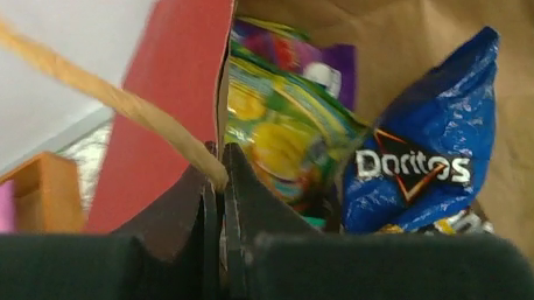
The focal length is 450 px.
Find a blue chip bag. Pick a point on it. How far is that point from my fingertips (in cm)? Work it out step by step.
Where the fingertips would meet: at (219, 152), depth ≈ 14.9 cm
Blue chip bag: at (419, 169), depth ≈ 21.2 cm
Forward = object depth − fingertip depth = 21.2 − 14.9 = 6.3 cm
Right of the fingertips ≈ 9.2 cm
Down from the fingertips ≈ 1.6 cm
Straight-line distance = √(forward² + right² + down²) = √(6.3² + 9.2² + 1.6²) = 11.3 cm
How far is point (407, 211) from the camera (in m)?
0.21
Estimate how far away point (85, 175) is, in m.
0.49
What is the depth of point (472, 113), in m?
0.21
